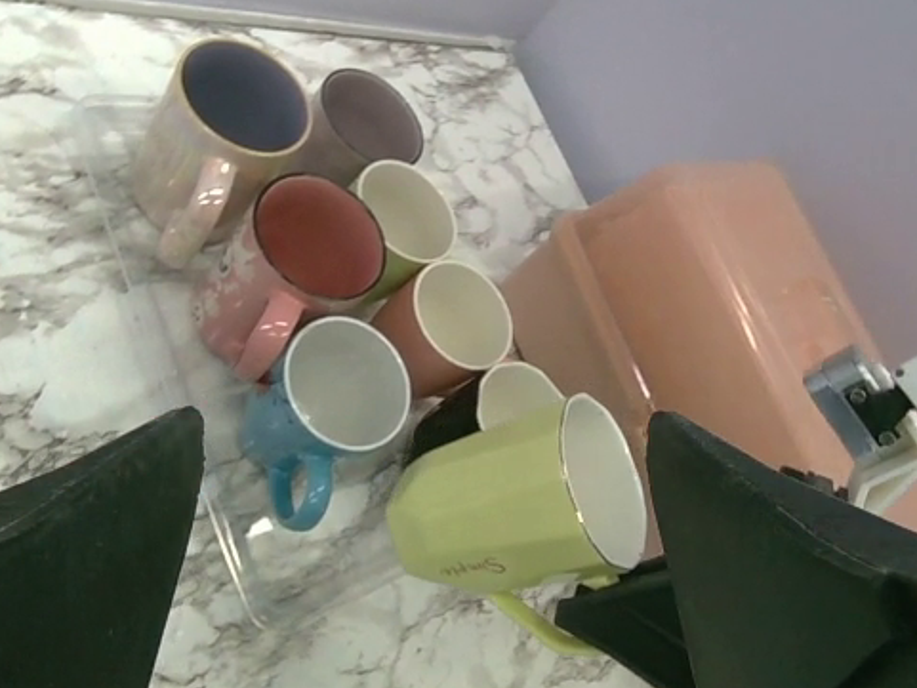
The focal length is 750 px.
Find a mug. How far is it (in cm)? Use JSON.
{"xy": [334, 401], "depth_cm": 44.6}
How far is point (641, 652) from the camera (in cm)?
33.0
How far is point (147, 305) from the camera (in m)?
0.489
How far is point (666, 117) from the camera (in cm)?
80.2
